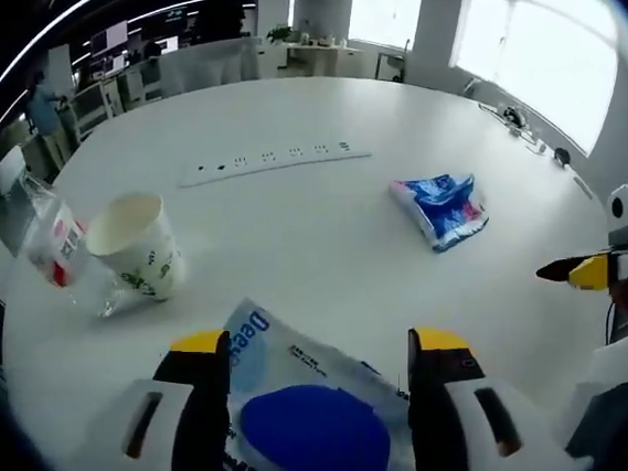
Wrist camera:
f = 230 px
In the real scene, the surface at x=190, y=64 and the surface at x=159, y=94 are separated by 155 centimetres, point to point.
The straight-line distance between the surface at x=486, y=258 and the surface at x=334, y=213 is 20 centimetres.
A straight line from the surface at x=163, y=301 to the surface at x=286, y=74 would be 490 centimetres long.
